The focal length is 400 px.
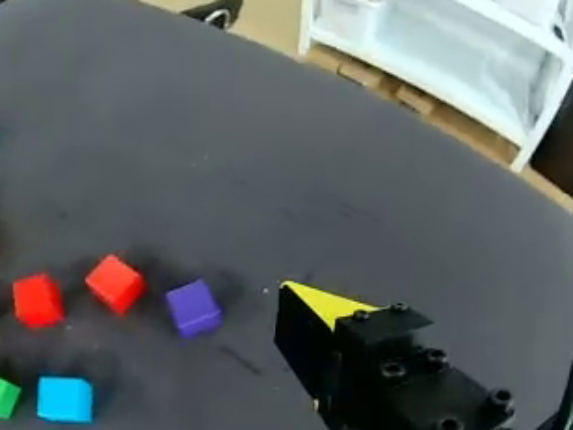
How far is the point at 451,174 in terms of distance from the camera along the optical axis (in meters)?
0.41

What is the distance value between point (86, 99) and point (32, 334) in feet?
0.97

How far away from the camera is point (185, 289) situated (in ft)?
0.90

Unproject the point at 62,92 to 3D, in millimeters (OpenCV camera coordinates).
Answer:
(-279, -154, 420)

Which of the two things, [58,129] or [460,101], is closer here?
[58,129]

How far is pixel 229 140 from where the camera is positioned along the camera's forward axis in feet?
1.32

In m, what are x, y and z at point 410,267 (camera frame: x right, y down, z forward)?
(0.114, 0.049, 0.344)

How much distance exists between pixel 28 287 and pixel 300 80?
38.0cm

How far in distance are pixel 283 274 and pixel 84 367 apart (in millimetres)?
173

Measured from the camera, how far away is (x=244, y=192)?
1.204ft

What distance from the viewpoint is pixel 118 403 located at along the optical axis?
0.25 meters

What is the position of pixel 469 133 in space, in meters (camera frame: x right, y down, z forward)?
(0.832, -0.306, 1.578)

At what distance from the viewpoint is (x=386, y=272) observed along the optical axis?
0.34m

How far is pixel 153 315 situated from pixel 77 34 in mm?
470

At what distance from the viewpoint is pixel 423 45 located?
161.3 cm

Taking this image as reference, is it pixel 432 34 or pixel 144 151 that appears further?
pixel 432 34

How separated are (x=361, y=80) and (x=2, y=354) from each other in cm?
164.1

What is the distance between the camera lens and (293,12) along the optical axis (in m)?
2.10

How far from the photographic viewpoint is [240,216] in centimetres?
35.2

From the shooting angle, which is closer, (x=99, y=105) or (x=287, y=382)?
(x=287, y=382)

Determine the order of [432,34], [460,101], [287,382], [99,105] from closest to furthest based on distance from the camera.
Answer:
[287,382] < [99,105] < [460,101] < [432,34]

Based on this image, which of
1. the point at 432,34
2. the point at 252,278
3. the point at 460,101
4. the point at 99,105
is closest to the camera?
the point at 252,278

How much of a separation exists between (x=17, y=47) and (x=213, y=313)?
53.5 centimetres
